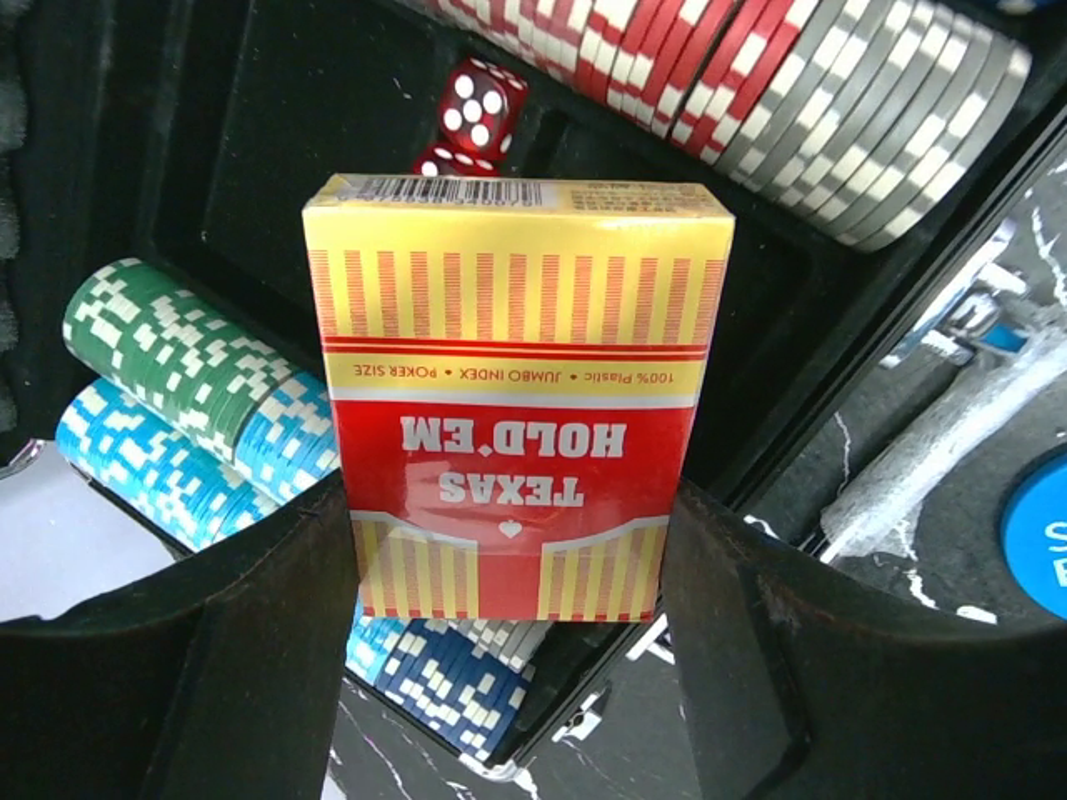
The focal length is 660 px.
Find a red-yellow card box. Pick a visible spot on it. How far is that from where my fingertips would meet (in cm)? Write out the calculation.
Where the fingertips would meet: at (513, 485), depth ≈ 14.9 cm
Red-yellow card box: at (517, 400), depth ≈ 11.4 cm
Forward = object depth − fingertip depth = 11.4 − 14.9 = -3.5 cm
Right of the fingertips ≈ 0.1 cm
Down from the fingertips ≈ -1.9 cm
Distance = √(forward² + right² + down²) = √((-3.5)² + 0.1² + (-1.9)²) = 4.0 cm
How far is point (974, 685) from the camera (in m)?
0.048
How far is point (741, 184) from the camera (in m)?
0.133
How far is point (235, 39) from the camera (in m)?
0.182
